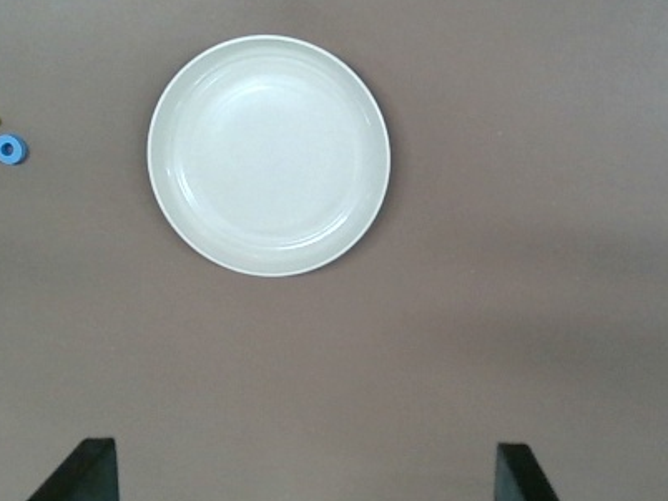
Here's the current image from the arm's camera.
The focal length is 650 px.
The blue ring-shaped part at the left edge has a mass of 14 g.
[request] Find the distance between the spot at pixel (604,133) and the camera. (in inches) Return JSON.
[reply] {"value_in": 20.9}
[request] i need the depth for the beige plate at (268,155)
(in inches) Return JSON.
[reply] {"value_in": 21.5}
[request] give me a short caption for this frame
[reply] Empty plate on a brown surface
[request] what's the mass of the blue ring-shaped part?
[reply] The blue ring-shaped part has a mass of 14 g.
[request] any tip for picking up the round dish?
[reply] Grip it gently by the rim
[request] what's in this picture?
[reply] A top-down view of a glossy off-white plate on a plain brownish surface, with a small blue ring-shaped object at the left edge and two dark gripper tips at the bottom.
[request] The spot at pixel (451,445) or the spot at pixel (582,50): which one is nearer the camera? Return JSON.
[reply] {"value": "spot at pixel (582,50)"}
